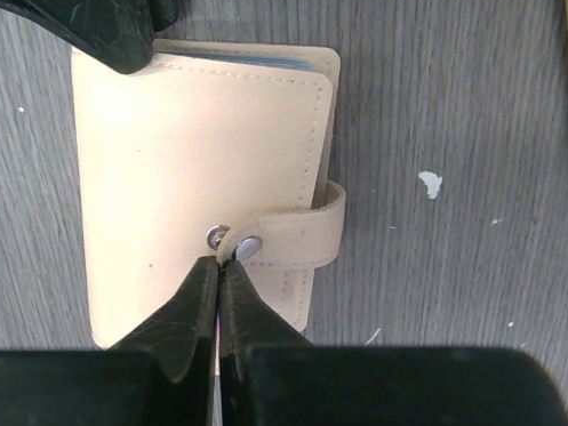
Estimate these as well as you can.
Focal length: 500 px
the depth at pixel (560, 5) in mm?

147

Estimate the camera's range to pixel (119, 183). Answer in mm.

141

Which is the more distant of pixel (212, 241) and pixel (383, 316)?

pixel (383, 316)

